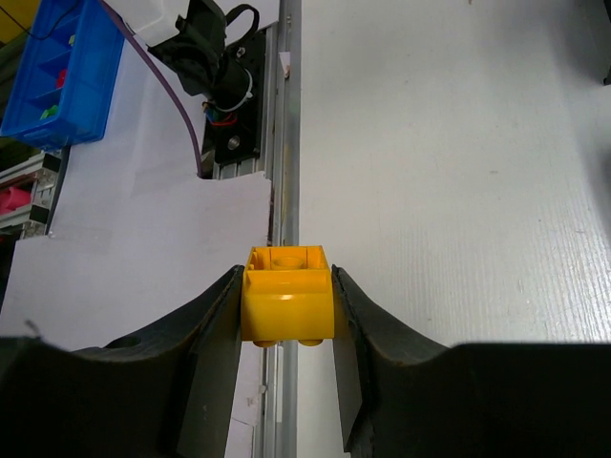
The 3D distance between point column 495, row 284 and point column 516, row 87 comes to 188 mm.
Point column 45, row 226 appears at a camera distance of 706 mm.
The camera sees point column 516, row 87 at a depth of 347 mm.
